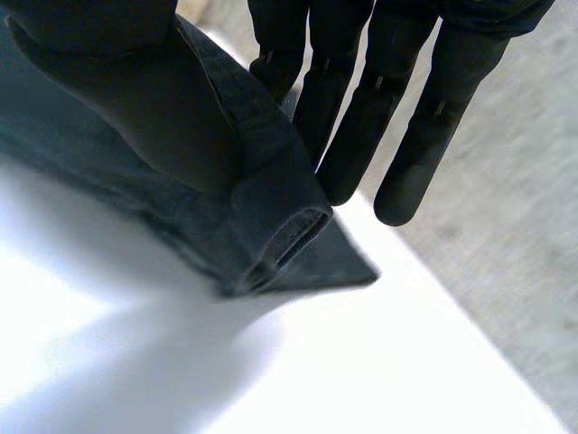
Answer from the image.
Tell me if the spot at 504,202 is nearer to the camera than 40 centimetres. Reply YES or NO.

NO

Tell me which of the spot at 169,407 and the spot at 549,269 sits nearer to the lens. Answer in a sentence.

Between the spot at 169,407 and the spot at 549,269, the one that comes first in depth is the spot at 169,407.

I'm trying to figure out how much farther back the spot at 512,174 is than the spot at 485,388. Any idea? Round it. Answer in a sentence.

The spot at 512,174 is farther from the camera than the spot at 485,388 by 9 centimetres.

